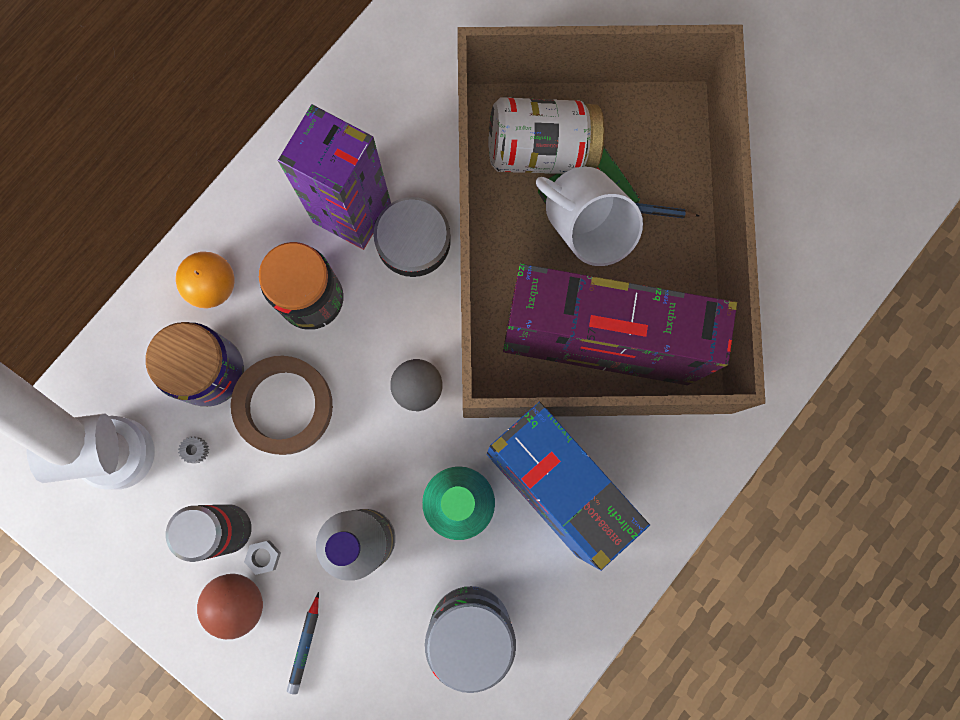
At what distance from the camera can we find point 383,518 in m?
0.981

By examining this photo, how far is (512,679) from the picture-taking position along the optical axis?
100.2 cm

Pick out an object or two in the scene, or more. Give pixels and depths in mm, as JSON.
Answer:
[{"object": "box", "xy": [567, 488], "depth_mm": 839}, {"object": "bottle", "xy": [458, 503], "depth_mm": 826}]

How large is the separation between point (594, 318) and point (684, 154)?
0.310m

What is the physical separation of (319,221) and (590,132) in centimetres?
31.3

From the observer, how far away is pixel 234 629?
950mm

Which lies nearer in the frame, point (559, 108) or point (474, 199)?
point (559, 108)

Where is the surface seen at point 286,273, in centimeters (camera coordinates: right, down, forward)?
(-19.5, -8.7, 94.3)

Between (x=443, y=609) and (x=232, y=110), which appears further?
(x=232, y=110)

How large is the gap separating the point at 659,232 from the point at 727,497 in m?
0.308

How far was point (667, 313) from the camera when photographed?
0.886 metres

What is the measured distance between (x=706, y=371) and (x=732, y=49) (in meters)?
0.347

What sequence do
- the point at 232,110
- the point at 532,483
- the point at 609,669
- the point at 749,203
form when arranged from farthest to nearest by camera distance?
1. the point at 609,669
2. the point at 232,110
3. the point at 749,203
4. the point at 532,483

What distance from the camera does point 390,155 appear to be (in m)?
1.084

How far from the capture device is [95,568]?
3.324 feet

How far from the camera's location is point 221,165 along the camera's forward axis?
1.524m

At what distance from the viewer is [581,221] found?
102.6 centimetres

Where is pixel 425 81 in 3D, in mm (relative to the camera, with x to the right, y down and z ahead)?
(-64, -327, 1097)
